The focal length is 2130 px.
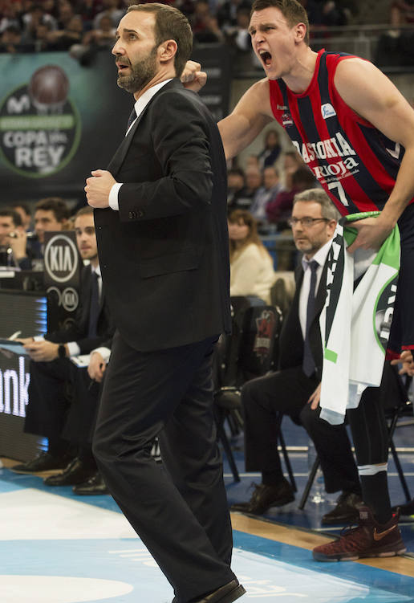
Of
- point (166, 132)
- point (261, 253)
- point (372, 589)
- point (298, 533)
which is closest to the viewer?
point (166, 132)

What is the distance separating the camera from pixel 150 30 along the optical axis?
624 centimetres

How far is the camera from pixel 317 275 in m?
10.5

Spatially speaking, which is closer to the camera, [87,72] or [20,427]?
[20,427]

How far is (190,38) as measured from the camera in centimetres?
646

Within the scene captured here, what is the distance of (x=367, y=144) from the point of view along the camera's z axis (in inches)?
308

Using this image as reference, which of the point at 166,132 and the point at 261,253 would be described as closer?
the point at 166,132

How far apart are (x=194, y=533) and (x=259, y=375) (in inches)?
242

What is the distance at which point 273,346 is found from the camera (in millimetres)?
11814

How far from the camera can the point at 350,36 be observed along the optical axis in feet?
83.4

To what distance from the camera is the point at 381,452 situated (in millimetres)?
8456

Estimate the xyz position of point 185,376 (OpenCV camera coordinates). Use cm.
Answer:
(-6, 22, 626)

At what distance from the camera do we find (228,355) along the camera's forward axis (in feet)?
40.1

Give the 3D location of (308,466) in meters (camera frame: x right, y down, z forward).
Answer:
(0.56, 0.90, 11.69)

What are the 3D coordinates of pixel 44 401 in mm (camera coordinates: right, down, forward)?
(-898, 554, 11773)

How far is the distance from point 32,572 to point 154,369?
210 centimetres

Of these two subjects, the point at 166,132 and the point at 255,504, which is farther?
the point at 255,504

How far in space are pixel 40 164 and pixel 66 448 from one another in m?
18.7

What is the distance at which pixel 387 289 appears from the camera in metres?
7.95

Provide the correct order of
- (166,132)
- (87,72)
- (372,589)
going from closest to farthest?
(166,132) → (372,589) → (87,72)

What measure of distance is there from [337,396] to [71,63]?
22.4 meters

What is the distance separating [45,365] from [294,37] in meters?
4.40

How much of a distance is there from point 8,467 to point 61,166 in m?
18.1
